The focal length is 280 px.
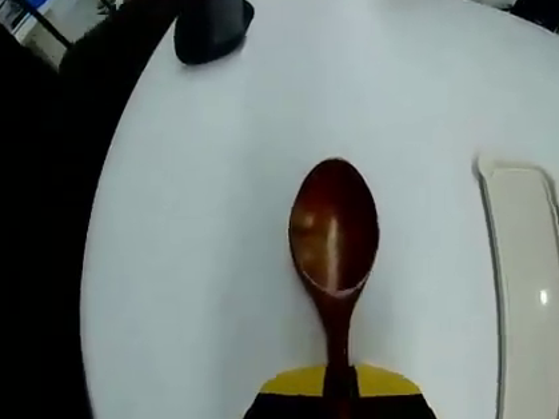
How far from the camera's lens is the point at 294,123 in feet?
0.517

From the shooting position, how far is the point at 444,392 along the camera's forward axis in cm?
9.5

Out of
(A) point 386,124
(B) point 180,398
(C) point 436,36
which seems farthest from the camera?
(C) point 436,36

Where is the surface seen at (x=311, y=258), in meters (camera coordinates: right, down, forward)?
(0.014, 0.022, 0.123)

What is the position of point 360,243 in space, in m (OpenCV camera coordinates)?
(0.036, 0.015, 0.121)

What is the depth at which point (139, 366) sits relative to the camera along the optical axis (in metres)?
0.129

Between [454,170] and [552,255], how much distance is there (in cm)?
8.0

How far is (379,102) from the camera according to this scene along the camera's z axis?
0.153 m

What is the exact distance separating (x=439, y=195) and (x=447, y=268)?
0.038m

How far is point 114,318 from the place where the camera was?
5.57 inches

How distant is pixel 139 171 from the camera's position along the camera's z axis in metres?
0.170

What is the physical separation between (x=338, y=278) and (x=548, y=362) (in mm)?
133

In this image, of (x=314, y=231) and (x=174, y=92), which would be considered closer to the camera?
(x=314, y=231)

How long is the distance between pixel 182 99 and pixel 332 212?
0.138 meters

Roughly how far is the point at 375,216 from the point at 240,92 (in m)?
0.118

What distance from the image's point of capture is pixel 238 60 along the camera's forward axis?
0.614ft

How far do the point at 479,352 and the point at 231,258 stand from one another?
133 millimetres

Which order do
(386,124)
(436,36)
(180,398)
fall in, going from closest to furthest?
(180,398)
(386,124)
(436,36)

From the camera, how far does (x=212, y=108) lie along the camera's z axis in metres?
0.174

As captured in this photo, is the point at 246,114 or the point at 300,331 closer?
the point at 300,331

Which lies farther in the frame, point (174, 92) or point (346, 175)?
point (174, 92)

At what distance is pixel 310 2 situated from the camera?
8.04 inches

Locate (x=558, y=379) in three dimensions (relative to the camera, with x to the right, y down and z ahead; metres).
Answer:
(0.153, 0.094, 0.076)
